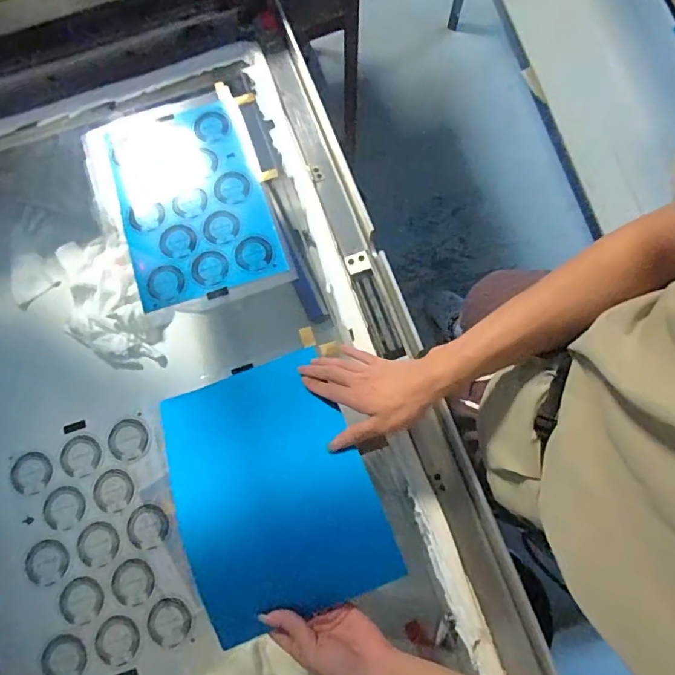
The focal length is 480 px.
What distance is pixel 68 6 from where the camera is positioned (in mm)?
682

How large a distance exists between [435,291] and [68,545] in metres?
1.209

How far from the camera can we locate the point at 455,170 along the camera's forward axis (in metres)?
1.635

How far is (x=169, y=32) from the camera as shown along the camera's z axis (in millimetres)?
781

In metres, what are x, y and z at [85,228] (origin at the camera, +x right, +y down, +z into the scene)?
(-0.520, -0.225, 0.989)

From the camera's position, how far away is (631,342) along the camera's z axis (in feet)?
1.233

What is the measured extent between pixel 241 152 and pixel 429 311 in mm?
905

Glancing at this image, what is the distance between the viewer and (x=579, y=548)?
341 millimetres

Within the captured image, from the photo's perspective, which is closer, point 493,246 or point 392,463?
point 392,463

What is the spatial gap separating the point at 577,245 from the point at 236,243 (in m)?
1.259

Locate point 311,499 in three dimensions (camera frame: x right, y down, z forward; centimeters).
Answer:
(-3.2, 20.0, 59.1)

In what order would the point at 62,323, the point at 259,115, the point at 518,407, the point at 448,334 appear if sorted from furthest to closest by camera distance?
the point at 448,334 > the point at 62,323 > the point at 259,115 > the point at 518,407

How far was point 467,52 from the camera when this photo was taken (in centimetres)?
175.5

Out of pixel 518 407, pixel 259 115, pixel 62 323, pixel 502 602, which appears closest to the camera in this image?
pixel 518 407

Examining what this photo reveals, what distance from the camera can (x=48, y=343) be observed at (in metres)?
0.846

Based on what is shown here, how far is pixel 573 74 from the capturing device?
5.252ft

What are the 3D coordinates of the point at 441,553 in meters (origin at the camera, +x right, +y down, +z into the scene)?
(0.125, 0.260, 0.578)

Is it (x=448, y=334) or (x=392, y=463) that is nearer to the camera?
(x=392, y=463)

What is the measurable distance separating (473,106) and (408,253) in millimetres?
593

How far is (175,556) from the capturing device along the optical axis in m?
0.589

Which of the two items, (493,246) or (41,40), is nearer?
(41,40)

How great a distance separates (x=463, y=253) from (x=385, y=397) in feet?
3.890

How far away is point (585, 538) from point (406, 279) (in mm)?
1254
